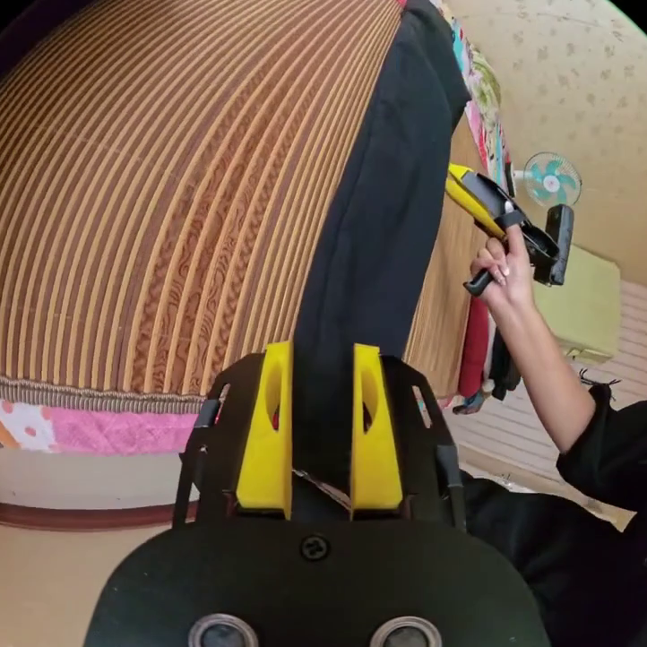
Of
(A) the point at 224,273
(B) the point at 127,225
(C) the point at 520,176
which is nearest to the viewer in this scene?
(B) the point at 127,225

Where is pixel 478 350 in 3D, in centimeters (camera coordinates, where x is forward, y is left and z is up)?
(66.4, -46.5, -7.2)

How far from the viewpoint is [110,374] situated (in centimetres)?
11.8

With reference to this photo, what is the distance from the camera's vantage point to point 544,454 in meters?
1.640

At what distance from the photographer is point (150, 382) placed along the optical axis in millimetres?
137

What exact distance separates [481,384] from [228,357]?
812 mm

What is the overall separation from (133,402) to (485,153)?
119.0cm

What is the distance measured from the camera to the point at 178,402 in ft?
0.500

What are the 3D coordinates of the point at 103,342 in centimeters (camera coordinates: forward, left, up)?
(11.4, 13.0, -0.7)

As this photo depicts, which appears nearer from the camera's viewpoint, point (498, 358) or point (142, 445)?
point (142, 445)

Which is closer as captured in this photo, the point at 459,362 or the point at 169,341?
the point at 169,341

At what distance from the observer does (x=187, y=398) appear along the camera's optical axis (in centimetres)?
15.7

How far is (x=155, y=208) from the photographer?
0.128 meters

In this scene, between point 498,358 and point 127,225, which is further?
point 498,358

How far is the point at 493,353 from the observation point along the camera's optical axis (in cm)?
66.0

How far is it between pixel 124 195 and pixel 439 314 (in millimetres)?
503

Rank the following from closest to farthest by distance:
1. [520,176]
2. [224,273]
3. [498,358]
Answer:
[224,273] → [498,358] → [520,176]

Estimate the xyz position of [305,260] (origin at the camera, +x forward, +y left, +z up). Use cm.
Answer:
(21.8, 1.6, 5.6)

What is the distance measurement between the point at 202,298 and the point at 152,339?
0.140ft

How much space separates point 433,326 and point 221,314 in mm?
393

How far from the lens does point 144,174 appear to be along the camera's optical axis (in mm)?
118

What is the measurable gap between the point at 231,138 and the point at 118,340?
159 mm

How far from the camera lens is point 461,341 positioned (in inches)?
25.43
